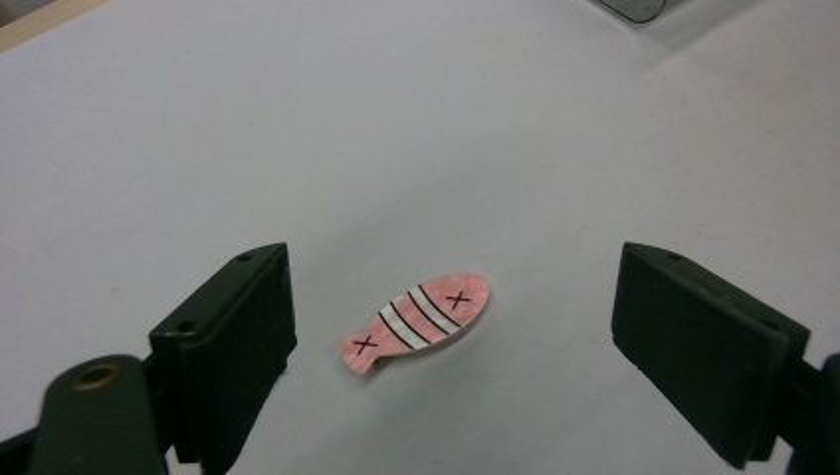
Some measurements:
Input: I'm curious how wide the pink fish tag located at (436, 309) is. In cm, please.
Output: 2.1cm.
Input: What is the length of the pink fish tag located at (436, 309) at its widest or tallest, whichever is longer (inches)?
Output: 2.3in.
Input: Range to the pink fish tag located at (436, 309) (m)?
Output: 0.156m.
